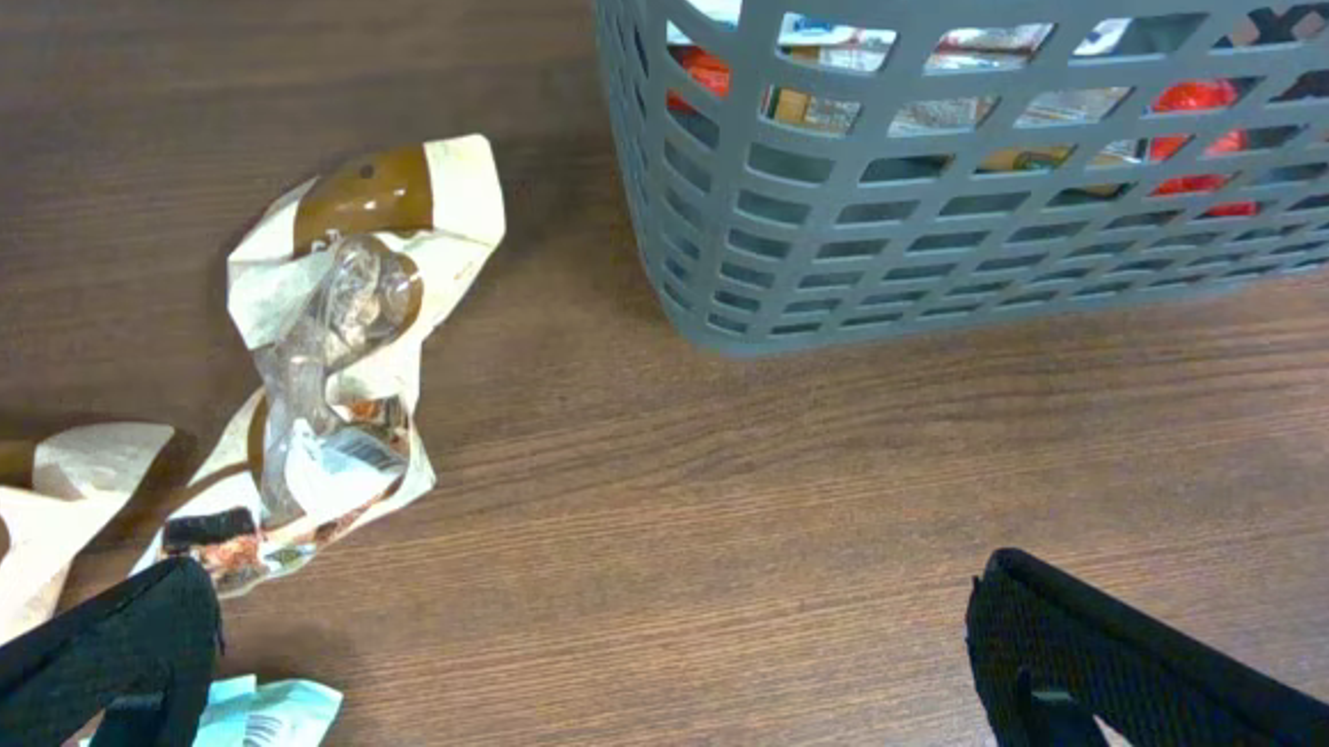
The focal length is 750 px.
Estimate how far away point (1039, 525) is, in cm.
33.0
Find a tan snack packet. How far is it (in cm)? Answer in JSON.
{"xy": [358, 262], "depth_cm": 31.4}
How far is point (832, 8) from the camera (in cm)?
15.1
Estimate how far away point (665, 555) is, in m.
0.318
